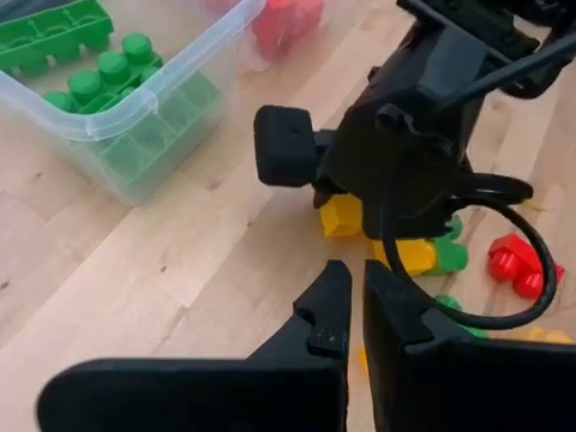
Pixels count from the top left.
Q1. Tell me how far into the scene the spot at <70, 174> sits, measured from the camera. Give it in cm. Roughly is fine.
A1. Its depth is about 35 cm.

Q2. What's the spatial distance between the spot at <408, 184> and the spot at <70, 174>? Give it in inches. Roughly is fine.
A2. Around 12 in.

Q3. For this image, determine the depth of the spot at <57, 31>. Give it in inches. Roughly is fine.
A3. That's 15 in.

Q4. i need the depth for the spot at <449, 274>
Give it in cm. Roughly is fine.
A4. About 38 cm from the camera.

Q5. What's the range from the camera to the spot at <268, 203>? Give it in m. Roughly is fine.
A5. Looks like 0.38 m.

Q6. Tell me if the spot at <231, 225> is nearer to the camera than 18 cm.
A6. no

